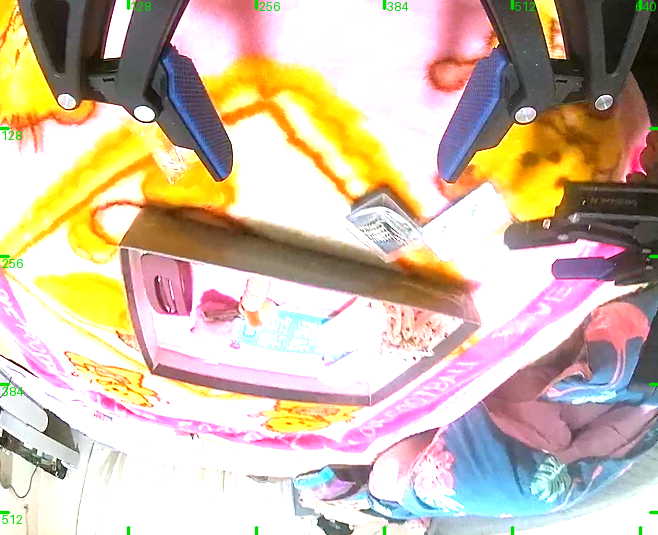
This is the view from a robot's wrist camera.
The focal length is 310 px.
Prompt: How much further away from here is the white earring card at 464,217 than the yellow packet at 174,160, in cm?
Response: 4.4

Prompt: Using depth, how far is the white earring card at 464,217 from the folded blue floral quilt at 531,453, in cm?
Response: 49.7

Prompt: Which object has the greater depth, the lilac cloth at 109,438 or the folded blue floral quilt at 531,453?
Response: lilac cloth

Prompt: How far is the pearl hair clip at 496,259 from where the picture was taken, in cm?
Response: 20.6

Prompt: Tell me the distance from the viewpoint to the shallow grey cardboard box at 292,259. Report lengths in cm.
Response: 21.0

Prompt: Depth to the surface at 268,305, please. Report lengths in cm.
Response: 25.9

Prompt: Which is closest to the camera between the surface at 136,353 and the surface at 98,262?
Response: surface at 98,262

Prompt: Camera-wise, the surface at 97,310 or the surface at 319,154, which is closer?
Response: surface at 319,154

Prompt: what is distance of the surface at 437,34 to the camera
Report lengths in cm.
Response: 11.5

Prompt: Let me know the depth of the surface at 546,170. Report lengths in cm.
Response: 17.2

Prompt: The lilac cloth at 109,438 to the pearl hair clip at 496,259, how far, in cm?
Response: 154.9

